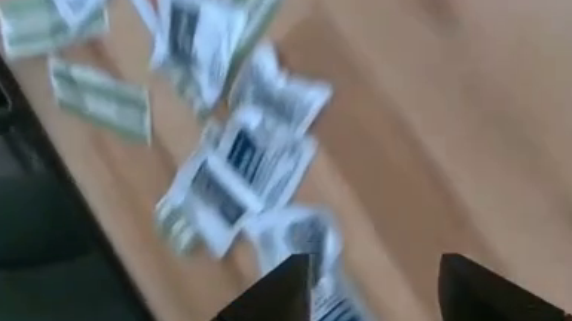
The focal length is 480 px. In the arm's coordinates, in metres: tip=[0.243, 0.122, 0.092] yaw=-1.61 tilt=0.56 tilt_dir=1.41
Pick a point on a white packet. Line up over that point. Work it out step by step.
White packet: at (291, 97)
Spot straight below the gripper: (497, 174)
Offset right in the picture ≈ -0.090 m
Offset up in the picture ≈ 0.025 m
Picture right, in the arm's axes = (cos(yaw), sin(yaw)) = (cos(-1.61), sin(-1.61)) = (-0.039, -0.999)
Picture up, in the arm's axes = (-sin(yaw), cos(yaw)) = (0.999, -0.039)
Move = offset right * picture right + offset up * picture up = -0.090 * (-0.039, -0.999) + 0.025 * (0.999, -0.039) = (0.028, 0.089) m
Goal = tip + move = (0.243, 0.122) + (0.028, 0.089) = (0.271, 0.211) m
Distance to move = sqrt(0.028^2 + 0.089^2) = 0.093 m
Lined up before the move (within 0.02 m)? 0.093 >= 0.02, so no
